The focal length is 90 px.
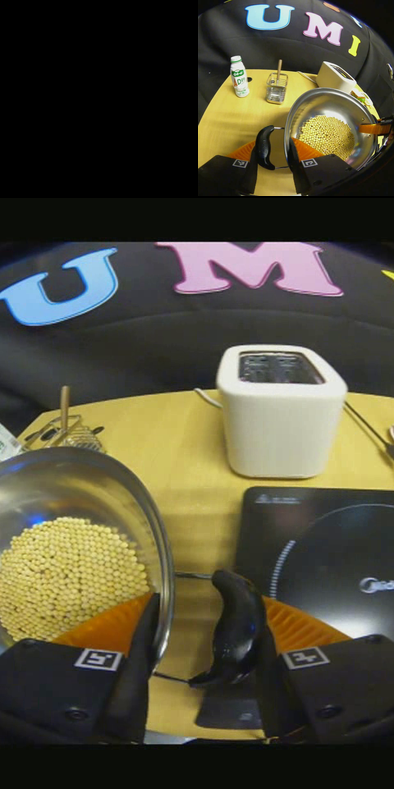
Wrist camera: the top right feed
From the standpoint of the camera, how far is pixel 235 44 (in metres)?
0.38

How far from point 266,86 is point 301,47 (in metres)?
0.45

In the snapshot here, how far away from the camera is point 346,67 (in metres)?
0.80

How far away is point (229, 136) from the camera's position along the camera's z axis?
0.619 feet

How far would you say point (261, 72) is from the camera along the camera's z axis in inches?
20.73

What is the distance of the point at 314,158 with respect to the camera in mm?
69

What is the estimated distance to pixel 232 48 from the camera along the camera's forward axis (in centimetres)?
38.3

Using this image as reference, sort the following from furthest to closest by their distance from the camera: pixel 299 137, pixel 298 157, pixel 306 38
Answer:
1. pixel 306 38
2. pixel 299 137
3. pixel 298 157

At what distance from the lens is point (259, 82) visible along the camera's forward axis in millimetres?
434

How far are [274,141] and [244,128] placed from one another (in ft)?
0.36

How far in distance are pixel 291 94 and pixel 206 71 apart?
0.67 meters

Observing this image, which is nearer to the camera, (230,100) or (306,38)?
(230,100)

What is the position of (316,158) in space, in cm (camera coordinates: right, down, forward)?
(2.7, 7.0, 7.0)

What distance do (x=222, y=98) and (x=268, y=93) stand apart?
21.5cm

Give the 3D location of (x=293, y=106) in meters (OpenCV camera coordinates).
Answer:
(-0.003, 0.017, 0.152)

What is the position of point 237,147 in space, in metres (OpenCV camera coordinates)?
(-0.160, 0.168, 0.175)

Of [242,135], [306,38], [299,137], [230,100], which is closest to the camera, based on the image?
[299,137]

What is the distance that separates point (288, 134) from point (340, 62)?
90.8cm

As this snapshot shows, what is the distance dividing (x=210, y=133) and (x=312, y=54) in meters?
0.84

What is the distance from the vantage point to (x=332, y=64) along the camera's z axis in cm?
45.2

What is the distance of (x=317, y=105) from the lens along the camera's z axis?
8.92 inches

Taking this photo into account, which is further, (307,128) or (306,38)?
(306,38)

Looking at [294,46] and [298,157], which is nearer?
[298,157]
